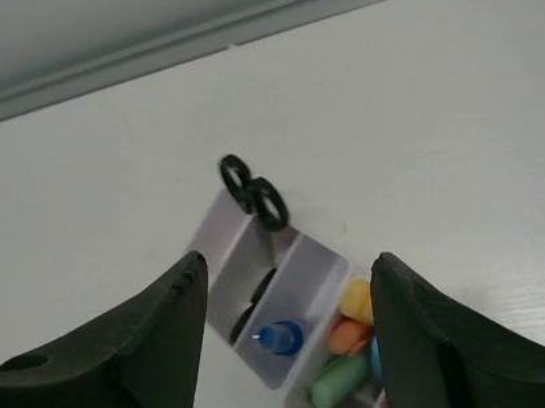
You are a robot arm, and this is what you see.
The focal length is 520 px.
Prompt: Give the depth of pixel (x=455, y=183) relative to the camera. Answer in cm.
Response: about 43 cm

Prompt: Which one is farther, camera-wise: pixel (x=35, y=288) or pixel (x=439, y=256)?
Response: pixel (x=35, y=288)

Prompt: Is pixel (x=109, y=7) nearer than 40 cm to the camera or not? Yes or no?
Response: no

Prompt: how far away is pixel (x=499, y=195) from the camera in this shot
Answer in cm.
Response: about 42 cm

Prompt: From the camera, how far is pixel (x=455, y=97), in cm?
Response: about 45 cm

